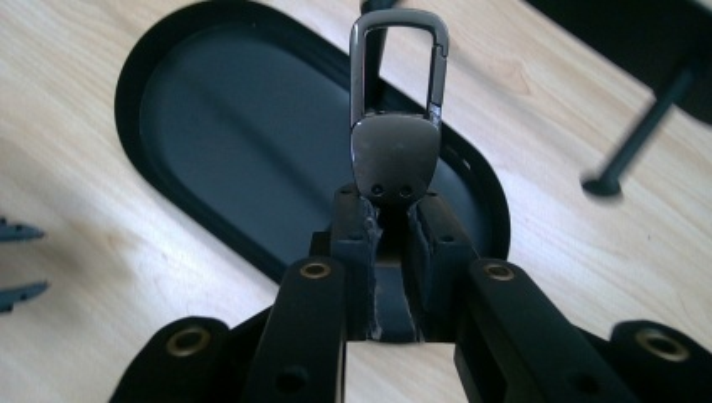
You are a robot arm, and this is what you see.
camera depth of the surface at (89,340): 25.5cm
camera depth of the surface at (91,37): 28.2cm
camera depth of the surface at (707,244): 28.0cm
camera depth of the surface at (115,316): 25.8cm
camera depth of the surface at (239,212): 26.8cm
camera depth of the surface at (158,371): 5.1cm
